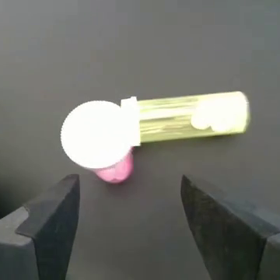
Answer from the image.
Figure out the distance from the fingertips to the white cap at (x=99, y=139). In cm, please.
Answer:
That's about 3.1 centimeters.
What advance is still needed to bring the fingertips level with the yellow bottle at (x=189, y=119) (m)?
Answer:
About 0.035 meters along the axis.
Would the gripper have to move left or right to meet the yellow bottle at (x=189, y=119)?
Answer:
Right, I think.
